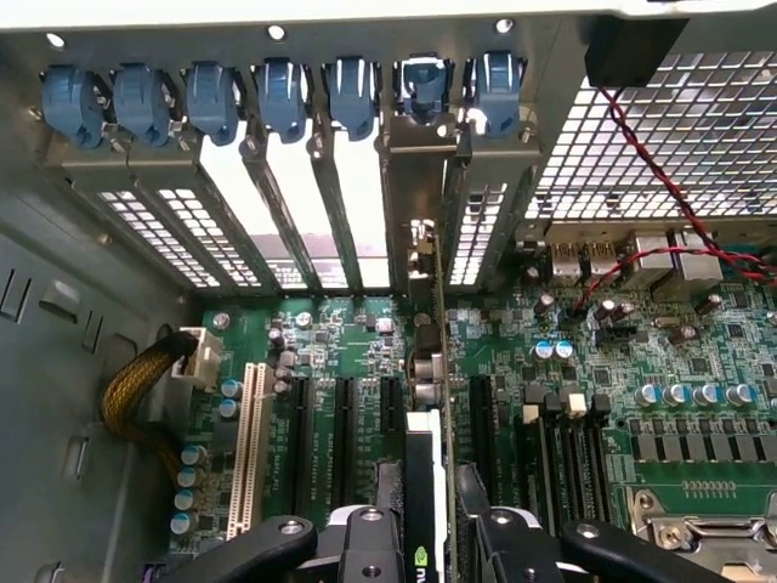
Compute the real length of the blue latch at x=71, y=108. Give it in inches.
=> approx. 0.8 inches
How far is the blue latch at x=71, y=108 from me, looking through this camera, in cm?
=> approx. 13.3 centimetres
